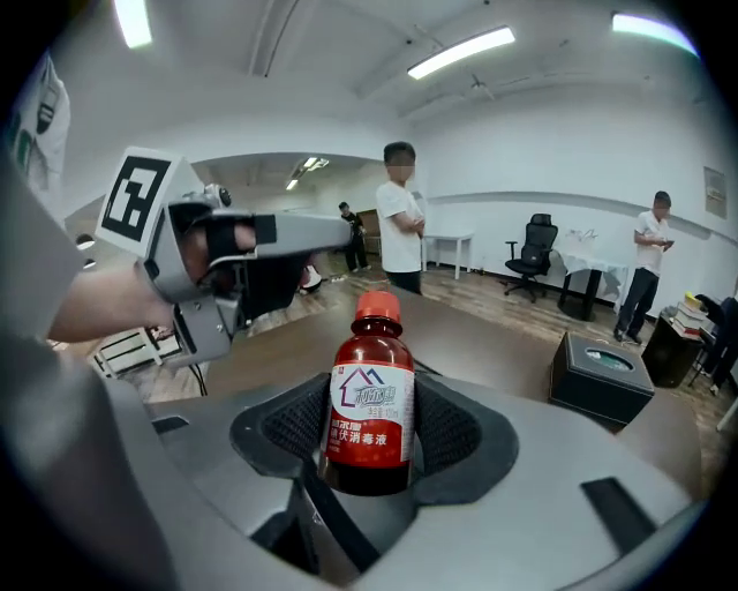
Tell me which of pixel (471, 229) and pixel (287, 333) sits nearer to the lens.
pixel (287, 333)
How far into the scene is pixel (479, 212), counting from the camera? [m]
2.87
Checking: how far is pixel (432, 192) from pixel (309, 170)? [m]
4.06
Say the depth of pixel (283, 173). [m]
5.49
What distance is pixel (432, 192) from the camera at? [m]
3.41
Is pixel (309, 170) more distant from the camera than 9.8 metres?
no
